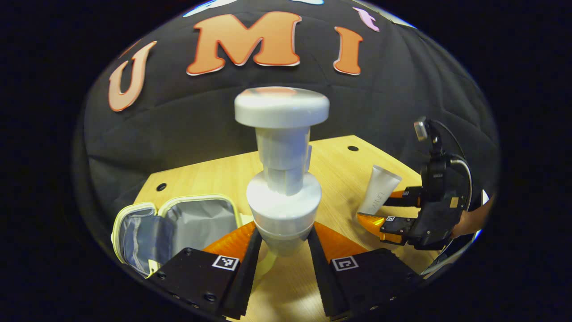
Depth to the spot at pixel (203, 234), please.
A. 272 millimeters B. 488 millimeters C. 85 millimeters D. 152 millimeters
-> A
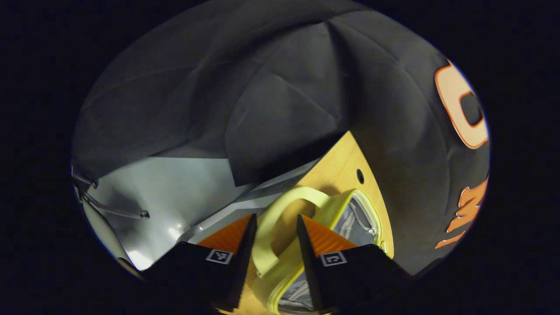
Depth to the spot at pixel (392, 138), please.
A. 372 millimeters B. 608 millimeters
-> A
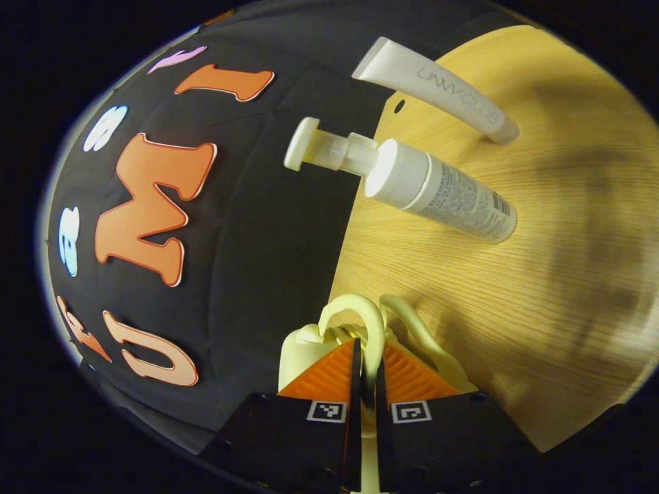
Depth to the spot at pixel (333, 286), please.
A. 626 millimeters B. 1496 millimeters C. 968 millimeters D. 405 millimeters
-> A
